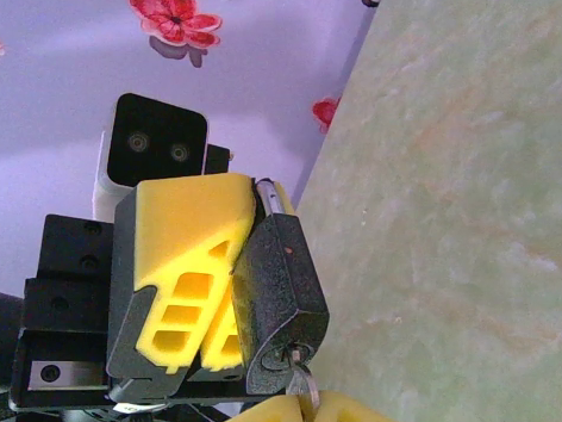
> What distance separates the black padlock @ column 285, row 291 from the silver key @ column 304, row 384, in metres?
approx. 0.018 m
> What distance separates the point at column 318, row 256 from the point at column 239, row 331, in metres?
approx. 0.387 m
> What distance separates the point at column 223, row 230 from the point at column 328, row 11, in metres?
approx. 0.620 m
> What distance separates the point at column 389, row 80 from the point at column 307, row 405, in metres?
approx. 0.451 m
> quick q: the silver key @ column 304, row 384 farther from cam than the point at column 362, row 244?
no
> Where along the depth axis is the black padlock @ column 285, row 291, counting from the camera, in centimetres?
approx. 9.2 cm
